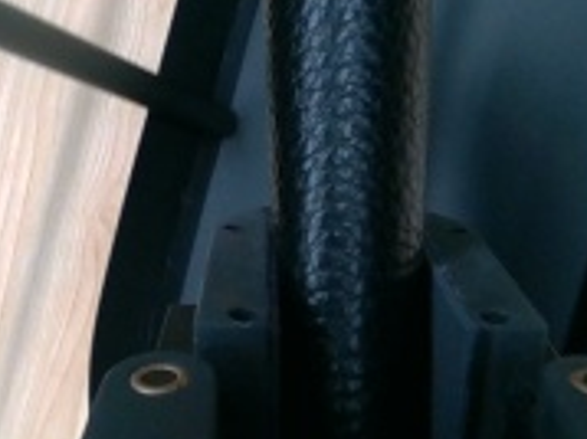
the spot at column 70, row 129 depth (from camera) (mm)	310
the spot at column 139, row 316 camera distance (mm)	254
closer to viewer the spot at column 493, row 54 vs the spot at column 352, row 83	spot at column 352, row 83
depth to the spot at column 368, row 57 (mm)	88
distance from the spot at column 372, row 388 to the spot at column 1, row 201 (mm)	281
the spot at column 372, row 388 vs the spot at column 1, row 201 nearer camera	spot at column 372, row 388
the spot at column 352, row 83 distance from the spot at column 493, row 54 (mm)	145
